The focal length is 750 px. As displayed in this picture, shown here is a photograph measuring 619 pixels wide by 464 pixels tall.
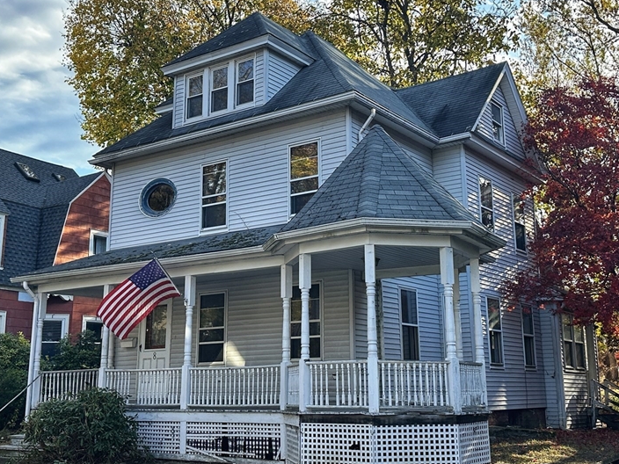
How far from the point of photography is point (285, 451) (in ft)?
42.2

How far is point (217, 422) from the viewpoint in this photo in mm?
14016

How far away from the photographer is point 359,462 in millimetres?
11060

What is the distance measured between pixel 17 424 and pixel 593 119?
1687 cm

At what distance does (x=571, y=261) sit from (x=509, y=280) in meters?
1.89

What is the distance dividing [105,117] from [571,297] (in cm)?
1891

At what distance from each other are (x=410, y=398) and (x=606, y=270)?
25.5 ft

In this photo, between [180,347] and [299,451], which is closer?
[299,451]

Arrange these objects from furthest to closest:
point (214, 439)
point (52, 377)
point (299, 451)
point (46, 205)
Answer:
point (46, 205) > point (52, 377) > point (214, 439) > point (299, 451)

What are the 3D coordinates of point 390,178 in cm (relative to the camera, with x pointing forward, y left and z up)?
(1283, -139, 91)

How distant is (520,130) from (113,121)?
1566 cm

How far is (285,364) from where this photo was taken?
1296 centimetres

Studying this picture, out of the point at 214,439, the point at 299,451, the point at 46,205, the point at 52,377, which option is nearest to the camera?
the point at 299,451

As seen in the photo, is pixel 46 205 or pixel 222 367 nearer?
pixel 222 367

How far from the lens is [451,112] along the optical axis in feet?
61.9

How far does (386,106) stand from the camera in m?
16.6

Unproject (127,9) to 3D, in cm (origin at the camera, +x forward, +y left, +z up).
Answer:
(2932, 710, 871)

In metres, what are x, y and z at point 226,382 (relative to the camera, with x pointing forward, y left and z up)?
(14.31, 1.57, -2.86)

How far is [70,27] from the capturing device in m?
29.7

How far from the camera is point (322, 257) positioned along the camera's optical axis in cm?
1366

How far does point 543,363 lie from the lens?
67.9 ft

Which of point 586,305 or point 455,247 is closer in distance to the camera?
point 455,247

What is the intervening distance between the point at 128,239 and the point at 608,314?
1152 cm
